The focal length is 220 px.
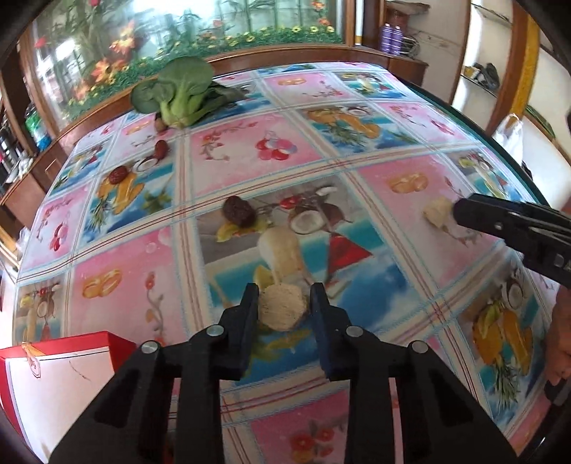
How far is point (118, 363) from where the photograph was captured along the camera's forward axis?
0.080 m

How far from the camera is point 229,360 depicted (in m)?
0.067

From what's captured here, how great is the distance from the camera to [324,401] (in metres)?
0.091

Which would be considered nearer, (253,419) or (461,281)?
(253,419)

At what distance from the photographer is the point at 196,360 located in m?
0.062

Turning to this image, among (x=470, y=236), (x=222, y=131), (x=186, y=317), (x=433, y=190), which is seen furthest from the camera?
(x=222, y=131)

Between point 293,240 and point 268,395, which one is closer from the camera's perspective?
point 268,395

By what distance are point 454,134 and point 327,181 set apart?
27.8 cm

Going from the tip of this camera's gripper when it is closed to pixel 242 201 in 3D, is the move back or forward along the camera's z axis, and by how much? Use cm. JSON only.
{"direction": "forward", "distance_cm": 2.1}

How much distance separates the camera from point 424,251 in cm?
13.8

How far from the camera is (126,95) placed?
692 millimetres

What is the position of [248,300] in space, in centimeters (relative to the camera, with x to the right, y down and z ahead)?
(-1.7, 3.2, 10.3)

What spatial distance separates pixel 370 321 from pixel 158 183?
0.727 ft

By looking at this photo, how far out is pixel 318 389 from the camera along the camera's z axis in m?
0.096

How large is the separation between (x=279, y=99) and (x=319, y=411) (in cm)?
37.0

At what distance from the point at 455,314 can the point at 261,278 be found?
5.44 inches

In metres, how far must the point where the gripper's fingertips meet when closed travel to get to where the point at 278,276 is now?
0.011

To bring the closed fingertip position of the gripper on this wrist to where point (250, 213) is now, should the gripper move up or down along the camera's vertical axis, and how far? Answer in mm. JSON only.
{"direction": "up", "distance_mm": 50}

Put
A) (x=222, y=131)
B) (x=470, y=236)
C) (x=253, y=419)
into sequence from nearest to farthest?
(x=253, y=419), (x=470, y=236), (x=222, y=131)

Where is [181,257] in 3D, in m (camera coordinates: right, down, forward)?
(-0.073, 0.016, 0.145)

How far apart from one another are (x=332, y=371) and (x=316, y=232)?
10.1 centimetres

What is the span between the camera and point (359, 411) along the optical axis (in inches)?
1.66

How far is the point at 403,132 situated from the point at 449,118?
0.637 ft

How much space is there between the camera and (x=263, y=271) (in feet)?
0.452

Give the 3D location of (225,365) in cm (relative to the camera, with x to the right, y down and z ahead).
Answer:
(-2.0, 4.5, 6.5)

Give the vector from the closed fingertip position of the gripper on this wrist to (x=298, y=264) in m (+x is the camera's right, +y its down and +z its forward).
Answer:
(0.010, -0.016, 0.008)

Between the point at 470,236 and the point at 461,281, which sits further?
the point at 470,236
